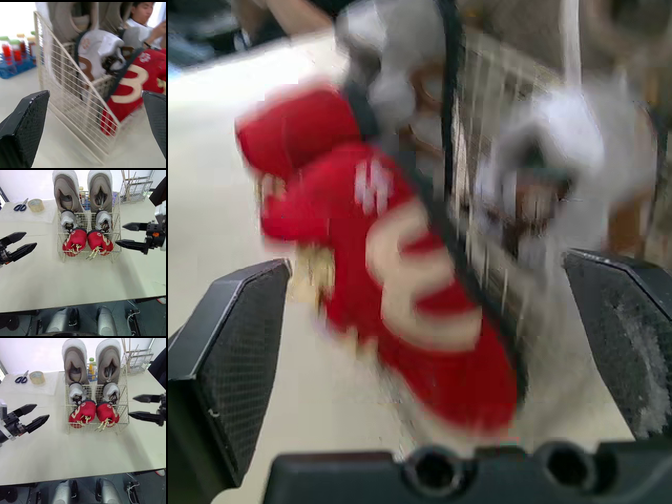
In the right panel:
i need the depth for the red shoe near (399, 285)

About 6.4 in.

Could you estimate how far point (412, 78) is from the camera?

About 8.9 in.

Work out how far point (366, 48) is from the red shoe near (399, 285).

About 5.3 in.

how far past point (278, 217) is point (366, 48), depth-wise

About 2.1 in.

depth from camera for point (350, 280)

About 6.5 in.

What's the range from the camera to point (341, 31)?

About 8.8 in.

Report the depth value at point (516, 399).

About 6.7 in.

